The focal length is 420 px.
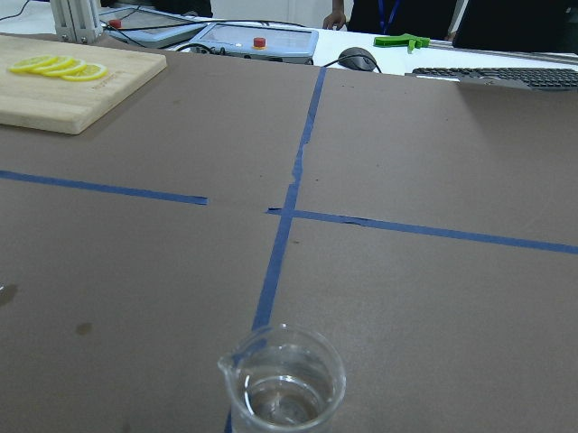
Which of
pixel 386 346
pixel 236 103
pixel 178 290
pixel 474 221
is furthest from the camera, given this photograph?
pixel 236 103

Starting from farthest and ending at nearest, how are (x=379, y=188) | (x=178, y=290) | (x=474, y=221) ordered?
1. (x=379, y=188)
2. (x=474, y=221)
3. (x=178, y=290)

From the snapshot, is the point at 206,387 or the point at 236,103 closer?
the point at 206,387

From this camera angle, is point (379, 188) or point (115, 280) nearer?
point (115, 280)

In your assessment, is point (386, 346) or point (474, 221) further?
point (474, 221)

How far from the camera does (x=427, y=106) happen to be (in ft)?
1.890

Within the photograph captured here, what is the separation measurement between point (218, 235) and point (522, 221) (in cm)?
27.0

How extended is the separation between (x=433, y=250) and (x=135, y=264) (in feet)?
0.753

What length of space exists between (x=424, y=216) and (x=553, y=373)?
0.518 ft

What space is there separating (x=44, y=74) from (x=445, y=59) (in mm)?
955

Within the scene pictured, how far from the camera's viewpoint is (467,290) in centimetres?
30.2

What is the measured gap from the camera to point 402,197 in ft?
1.295

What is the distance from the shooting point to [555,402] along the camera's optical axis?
0.777ft

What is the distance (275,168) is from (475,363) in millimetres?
251

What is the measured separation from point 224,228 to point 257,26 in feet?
3.120

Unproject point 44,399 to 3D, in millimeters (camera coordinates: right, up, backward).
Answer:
(-129, -97, -218)

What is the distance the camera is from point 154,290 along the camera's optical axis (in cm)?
28.2

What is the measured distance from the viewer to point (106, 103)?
48.3cm

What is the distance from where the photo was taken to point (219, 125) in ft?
1.602

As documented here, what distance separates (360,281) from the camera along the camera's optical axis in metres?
0.303

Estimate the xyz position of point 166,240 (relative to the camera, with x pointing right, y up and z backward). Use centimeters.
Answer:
(-9.6, -2.0, -32.4)

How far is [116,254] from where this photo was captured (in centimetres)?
30.7

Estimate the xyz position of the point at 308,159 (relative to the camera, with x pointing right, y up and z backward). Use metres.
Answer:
(0.019, 0.059, -0.439)
